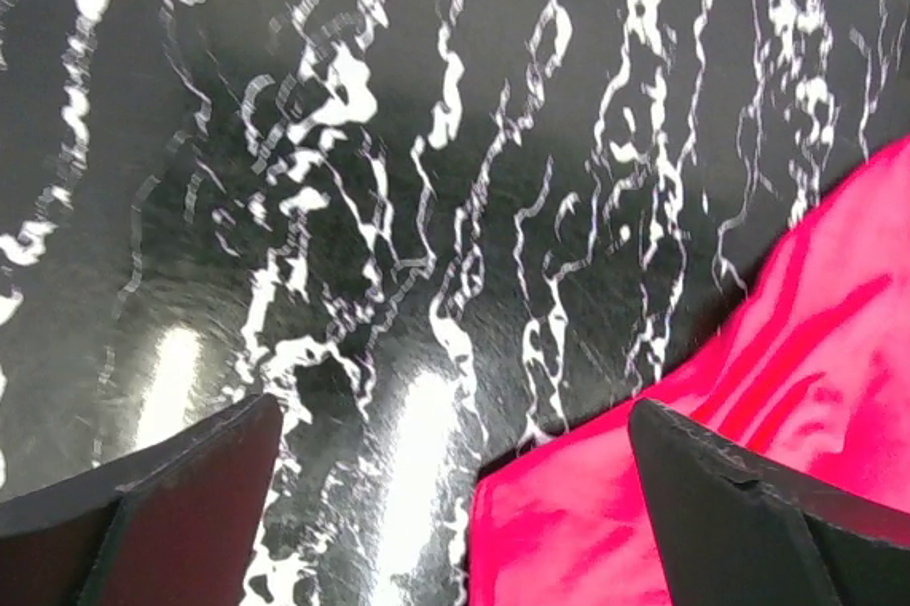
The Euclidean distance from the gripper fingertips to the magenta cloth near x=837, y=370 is 32.7 centimeters.
